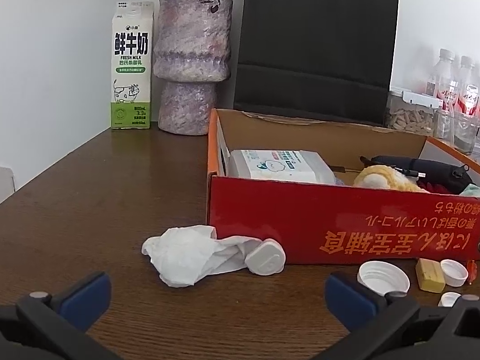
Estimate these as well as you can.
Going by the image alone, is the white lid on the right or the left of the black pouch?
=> left
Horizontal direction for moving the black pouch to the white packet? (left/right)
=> left
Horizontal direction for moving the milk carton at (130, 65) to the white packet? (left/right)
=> right
